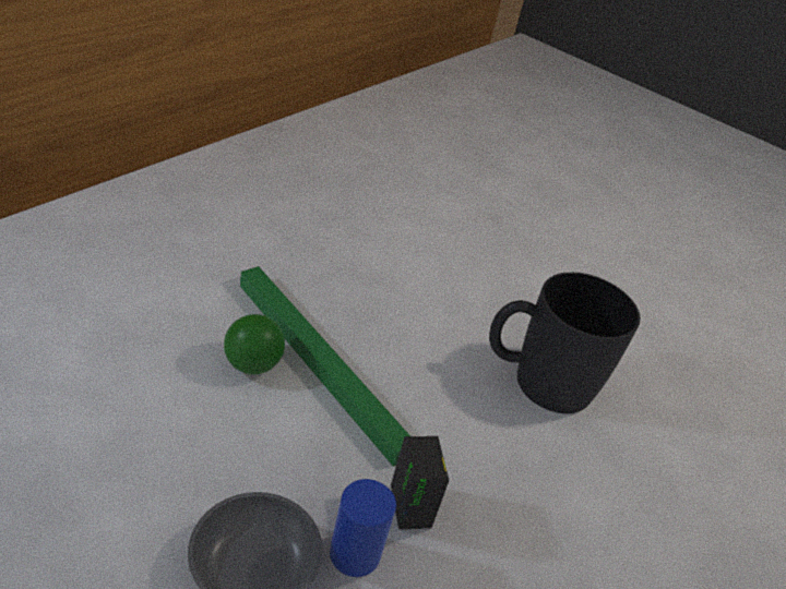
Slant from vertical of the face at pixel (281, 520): 44 deg
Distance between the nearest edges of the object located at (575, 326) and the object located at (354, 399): 11 centimeters
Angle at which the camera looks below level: 39 deg
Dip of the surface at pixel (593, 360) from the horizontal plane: 89 deg
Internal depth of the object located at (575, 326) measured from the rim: 9 centimeters
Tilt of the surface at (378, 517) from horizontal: 1 deg
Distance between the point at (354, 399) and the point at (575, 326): 21 centimeters
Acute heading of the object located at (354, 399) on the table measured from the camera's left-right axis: 52 deg
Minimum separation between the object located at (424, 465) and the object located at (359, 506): 2 centimeters
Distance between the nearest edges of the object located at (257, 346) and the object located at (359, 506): 14 centimeters
